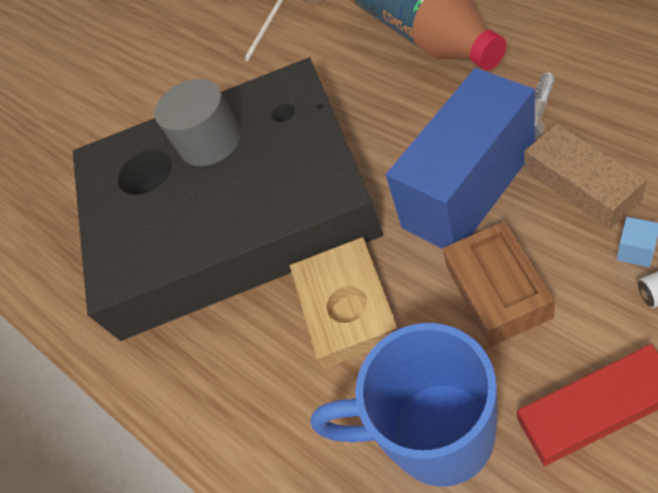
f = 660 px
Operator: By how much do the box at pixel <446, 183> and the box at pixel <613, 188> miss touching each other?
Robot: 4 millimetres
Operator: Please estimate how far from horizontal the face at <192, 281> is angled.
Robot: 90 degrees
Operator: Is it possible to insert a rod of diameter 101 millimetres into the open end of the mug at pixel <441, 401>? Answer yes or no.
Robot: no
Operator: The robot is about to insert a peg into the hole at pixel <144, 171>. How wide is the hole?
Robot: 47 millimetres
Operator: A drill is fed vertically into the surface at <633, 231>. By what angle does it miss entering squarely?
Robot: 0 degrees
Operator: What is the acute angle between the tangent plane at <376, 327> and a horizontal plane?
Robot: 1 degree
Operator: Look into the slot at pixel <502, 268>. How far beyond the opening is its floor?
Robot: 7 millimetres
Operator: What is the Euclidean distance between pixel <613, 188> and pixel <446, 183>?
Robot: 121 millimetres
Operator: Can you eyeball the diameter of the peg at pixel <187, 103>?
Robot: 53 millimetres
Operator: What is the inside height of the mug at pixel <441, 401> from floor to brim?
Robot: 78 millimetres
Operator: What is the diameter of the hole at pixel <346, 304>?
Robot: 29 millimetres
